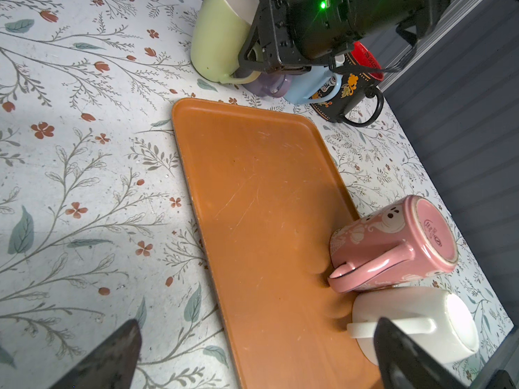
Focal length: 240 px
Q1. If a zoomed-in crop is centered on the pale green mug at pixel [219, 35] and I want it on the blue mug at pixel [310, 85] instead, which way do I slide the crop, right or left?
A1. Right

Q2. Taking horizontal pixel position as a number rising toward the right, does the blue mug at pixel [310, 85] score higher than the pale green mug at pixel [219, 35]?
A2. Yes

